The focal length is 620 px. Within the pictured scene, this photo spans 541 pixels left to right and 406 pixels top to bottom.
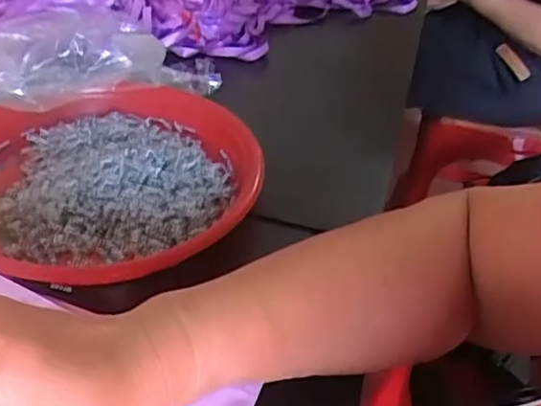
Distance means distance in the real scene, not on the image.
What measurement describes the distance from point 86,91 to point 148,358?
13.58 inches

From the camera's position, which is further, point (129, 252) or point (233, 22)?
point (233, 22)

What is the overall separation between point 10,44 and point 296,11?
383mm

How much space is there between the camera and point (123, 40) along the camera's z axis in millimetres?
560

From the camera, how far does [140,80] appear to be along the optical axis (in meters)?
0.544

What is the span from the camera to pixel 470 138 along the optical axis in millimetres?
1213

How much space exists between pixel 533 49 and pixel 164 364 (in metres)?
1.000

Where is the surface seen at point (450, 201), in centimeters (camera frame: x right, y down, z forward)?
(11.1, -0.1, 38.6)

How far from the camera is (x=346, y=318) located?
1.032ft

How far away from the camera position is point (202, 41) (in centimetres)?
65.5

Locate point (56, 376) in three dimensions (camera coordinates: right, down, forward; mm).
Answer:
(-72, 59, 205)

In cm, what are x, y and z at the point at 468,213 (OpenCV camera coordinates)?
(11.6, 0.6, 36.7)

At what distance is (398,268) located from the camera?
33.0cm

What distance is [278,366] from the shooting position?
0.984 ft

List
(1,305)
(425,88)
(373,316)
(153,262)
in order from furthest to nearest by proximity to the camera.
1. (425,88)
2. (153,262)
3. (373,316)
4. (1,305)

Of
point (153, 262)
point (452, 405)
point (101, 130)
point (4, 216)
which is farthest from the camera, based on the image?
point (452, 405)

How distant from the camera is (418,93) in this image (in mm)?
1128

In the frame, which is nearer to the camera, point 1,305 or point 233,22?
point 1,305

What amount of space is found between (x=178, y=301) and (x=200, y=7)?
456mm

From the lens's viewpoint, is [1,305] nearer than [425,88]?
Yes

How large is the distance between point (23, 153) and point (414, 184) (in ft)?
2.824

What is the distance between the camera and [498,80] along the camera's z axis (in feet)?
3.684

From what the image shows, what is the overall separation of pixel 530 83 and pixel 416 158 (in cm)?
23.9
